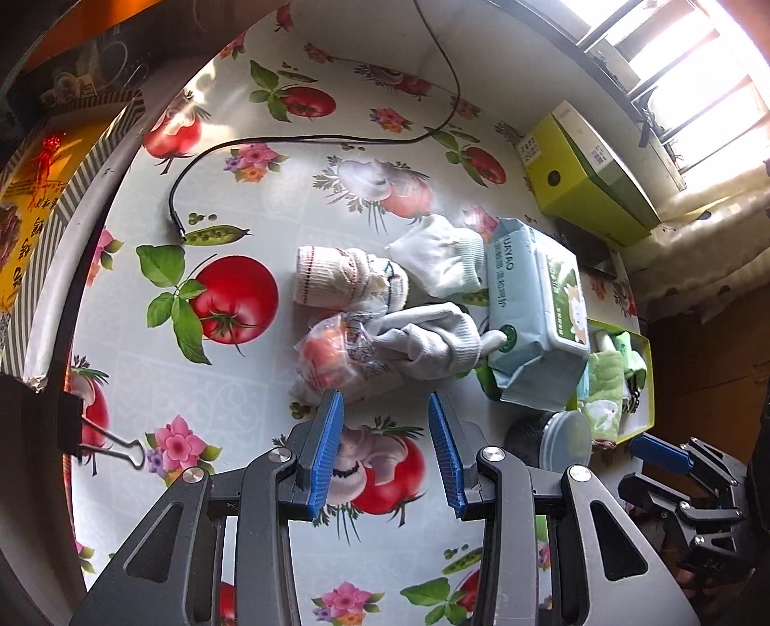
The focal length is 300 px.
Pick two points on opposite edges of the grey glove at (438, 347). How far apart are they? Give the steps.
Actual span: about 5.3 cm
Opposite edges: (429, 305), (445, 378)
Span in the image = sqrt((445 - 429)^2 + (378 - 305)^2) = 75 px
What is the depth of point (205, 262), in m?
0.191
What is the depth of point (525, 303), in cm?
22.5
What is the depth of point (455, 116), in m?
0.362
